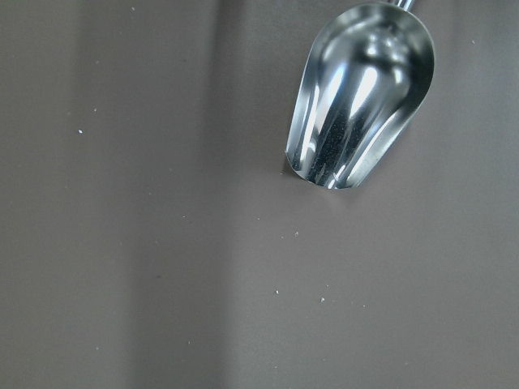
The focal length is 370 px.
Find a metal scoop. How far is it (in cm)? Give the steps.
Pixel: (370, 66)
Opposite edges: (304, 74), (417, 108)
Span in the image = √((417 − 304)² + (108 − 74)²) = 118 px
True span ≈ 9.3 cm
Depth = focal length × true span ÷ span in the image = 370 × 9.3 ÷ 118 = 29.2 cm
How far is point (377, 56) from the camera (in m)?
0.300
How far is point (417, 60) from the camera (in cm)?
29.0
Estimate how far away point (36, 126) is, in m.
0.332
